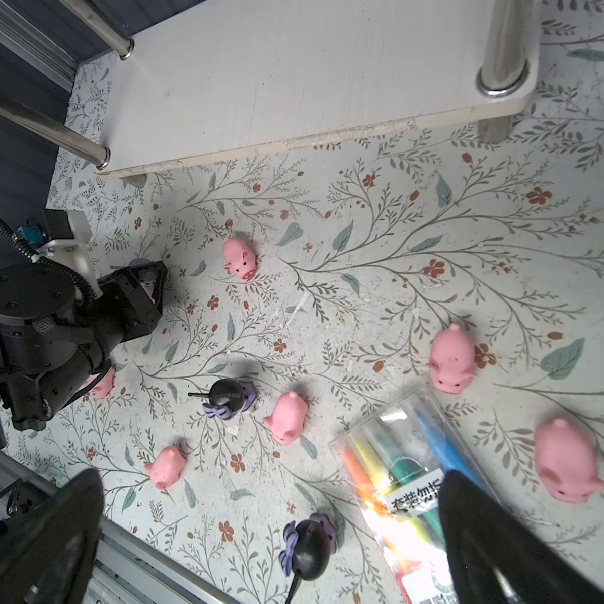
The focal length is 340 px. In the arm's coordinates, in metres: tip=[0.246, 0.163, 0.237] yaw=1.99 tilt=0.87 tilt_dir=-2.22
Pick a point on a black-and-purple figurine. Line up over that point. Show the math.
Black-and-purple figurine: pixel (230, 395)
Spot straight below the gripper: (398, 425)
Gap right in the picture: about -0.148 m
Gap up in the picture: about 0.022 m
Picture right, in the arm's axes = (cos(yaw), sin(yaw)) = (cos(1.99), sin(1.99)) = (-0.407, 0.913)
Picture up, in the arm's axes = (-sin(yaw), cos(yaw)) = (-0.913, -0.407)
Move = gap right * picture right + gap up * picture up = -0.148 * (-0.407, 0.913) + 0.022 * (-0.913, -0.407) = (0.040, -0.144) m
Target = tip + move = (0.246, 0.163) + (0.040, -0.144) = (0.286, 0.019) m
Length of the move = sqrt(0.040^2 + (-0.144)^2) = 0.149 m
Lined up before moving (within 0.02 m)? 0.149 >= 0.02, so no
